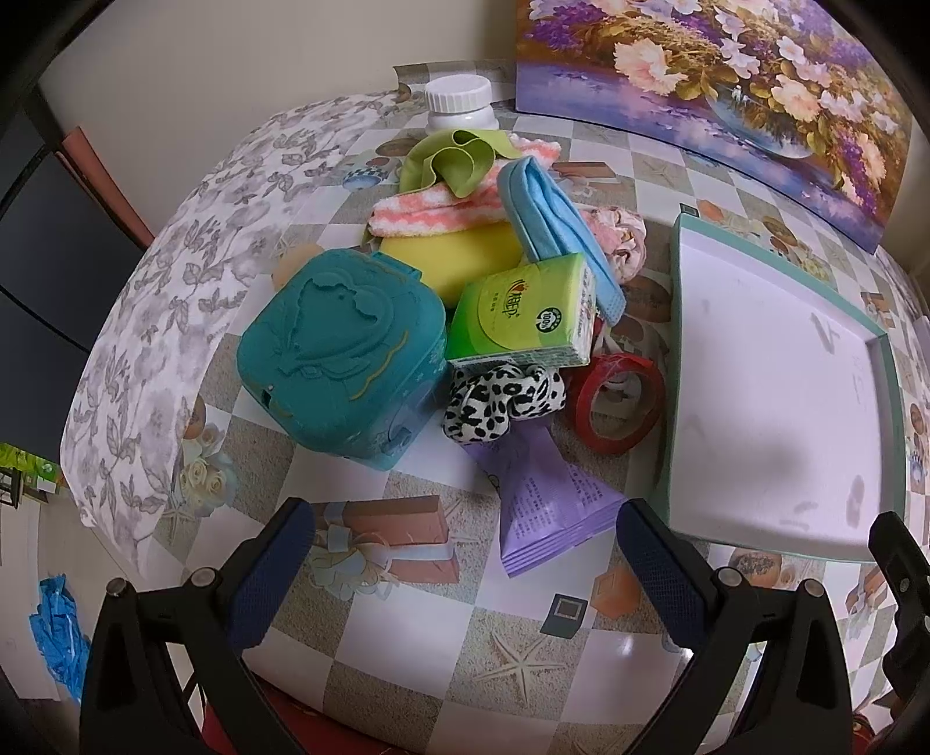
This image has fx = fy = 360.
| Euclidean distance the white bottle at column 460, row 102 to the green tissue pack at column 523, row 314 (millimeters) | 184 |
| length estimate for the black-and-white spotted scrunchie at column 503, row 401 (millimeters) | 52 |
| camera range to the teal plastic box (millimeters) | 129 |
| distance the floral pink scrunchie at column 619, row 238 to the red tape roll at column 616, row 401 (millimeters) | 115 |
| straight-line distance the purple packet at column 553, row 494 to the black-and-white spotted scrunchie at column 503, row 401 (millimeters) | 49 |
